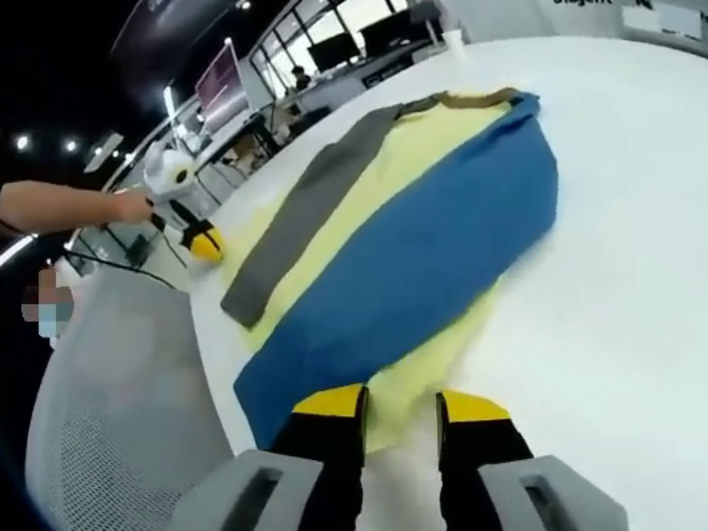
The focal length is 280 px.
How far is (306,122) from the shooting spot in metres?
2.499

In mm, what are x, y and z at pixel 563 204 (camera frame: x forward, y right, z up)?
(149, 139, 41)

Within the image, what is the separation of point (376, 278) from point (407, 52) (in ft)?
8.253

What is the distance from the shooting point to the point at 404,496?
0.308 ft

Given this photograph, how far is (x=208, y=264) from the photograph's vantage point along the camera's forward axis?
40.9cm

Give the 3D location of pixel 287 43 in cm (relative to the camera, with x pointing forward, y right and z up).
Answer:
(419.0, -151.5, 431.9)

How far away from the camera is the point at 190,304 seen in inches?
14.20

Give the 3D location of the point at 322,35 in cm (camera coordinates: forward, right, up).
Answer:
(361.4, -72.4, 388.4)

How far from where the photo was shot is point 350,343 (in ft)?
0.506

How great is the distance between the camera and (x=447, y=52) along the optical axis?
78.6 cm

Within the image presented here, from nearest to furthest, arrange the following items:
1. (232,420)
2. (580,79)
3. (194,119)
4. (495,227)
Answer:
1. (495,227)
2. (232,420)
3. (580,79)
4. (194,119)

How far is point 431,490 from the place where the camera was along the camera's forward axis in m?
0.091

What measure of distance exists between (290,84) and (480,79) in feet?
19.265

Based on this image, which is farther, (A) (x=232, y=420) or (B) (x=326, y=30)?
(B) (x=326, y=30)

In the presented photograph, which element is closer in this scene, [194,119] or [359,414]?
[359,414]

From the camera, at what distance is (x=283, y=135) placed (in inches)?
161.51

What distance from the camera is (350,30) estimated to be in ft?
10.531

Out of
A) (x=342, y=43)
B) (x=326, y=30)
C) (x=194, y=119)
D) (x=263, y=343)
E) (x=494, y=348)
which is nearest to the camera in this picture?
(x=494, y=348)

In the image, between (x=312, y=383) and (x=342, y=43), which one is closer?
(x=312, y=383)

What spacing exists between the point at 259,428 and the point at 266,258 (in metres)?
0.185

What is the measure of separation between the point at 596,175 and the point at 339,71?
2.710m

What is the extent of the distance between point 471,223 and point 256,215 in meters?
0.351

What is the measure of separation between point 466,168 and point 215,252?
33.5 centimetres
